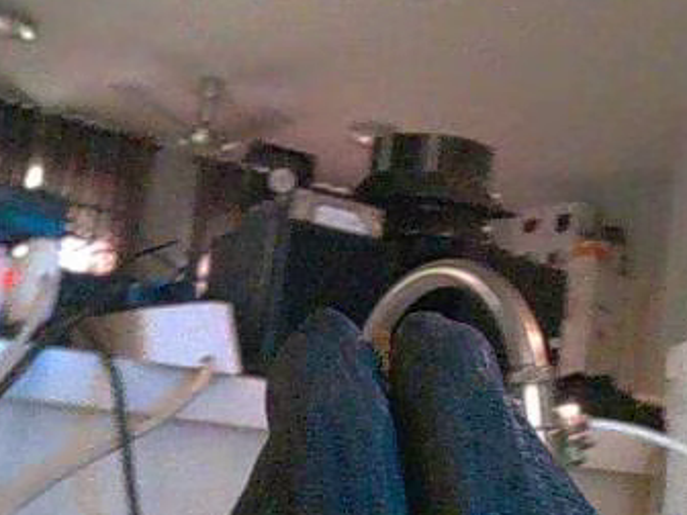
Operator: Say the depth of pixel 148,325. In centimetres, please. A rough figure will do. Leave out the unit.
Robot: 54
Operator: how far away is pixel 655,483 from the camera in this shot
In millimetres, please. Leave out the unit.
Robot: 765
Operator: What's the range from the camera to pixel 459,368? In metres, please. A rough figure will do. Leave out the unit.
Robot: 0.08
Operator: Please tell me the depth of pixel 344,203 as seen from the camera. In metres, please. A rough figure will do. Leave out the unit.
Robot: 0.79
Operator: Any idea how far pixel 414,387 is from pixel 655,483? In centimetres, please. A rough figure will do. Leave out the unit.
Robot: 77
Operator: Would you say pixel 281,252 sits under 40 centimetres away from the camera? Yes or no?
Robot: no
